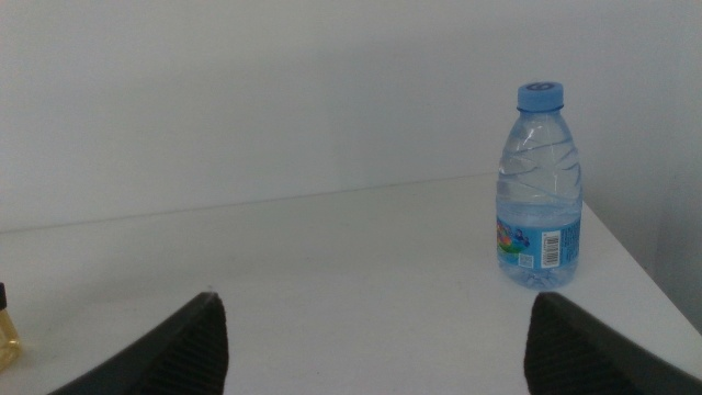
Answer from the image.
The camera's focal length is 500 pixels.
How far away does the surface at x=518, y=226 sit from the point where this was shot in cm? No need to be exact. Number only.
39
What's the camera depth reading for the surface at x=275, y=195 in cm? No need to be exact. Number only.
67
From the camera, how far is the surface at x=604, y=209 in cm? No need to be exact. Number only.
66
